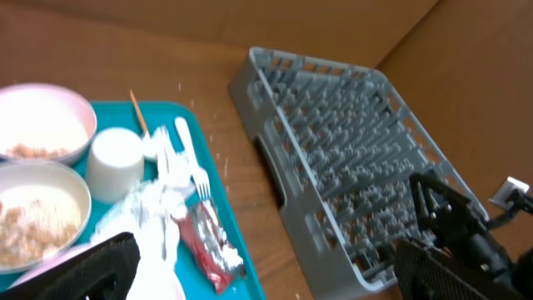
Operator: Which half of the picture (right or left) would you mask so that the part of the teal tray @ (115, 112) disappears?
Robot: left
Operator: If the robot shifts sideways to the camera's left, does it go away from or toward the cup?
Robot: toward
